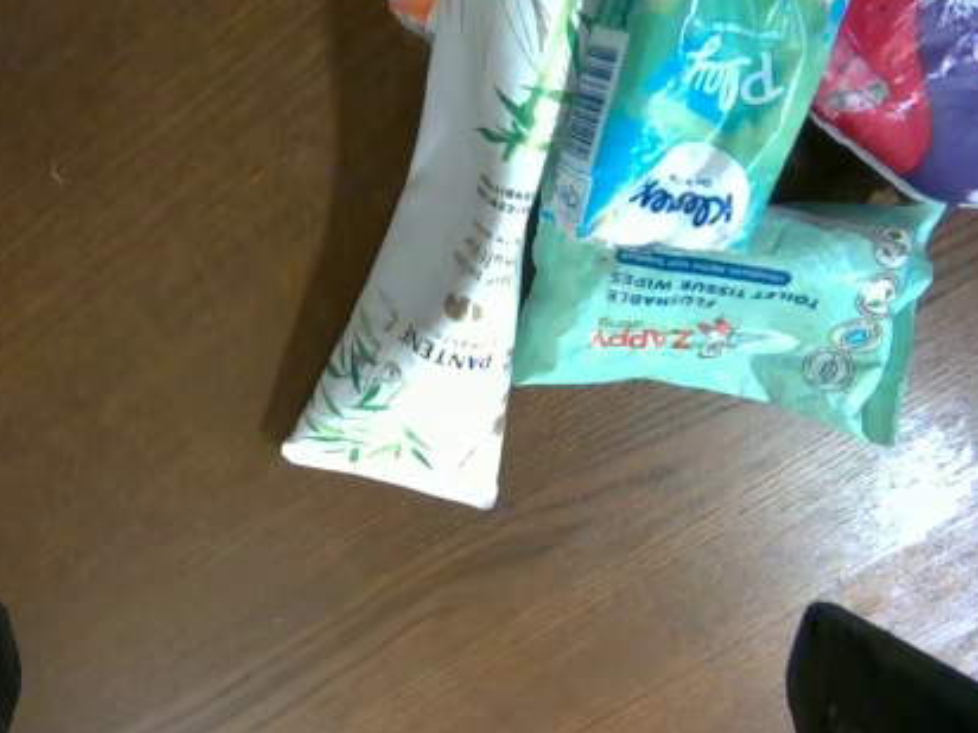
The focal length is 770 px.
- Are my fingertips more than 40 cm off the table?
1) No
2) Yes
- 1
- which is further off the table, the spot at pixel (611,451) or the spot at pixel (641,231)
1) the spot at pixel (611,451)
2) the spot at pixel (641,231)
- 2
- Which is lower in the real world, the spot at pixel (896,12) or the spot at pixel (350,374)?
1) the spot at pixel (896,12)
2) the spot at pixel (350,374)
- 2
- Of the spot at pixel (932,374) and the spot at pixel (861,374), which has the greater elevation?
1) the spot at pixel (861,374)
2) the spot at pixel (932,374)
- 1
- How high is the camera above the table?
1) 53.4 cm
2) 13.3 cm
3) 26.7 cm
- 3
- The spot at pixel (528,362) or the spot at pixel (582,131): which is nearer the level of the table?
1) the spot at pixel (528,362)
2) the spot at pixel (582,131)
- 1
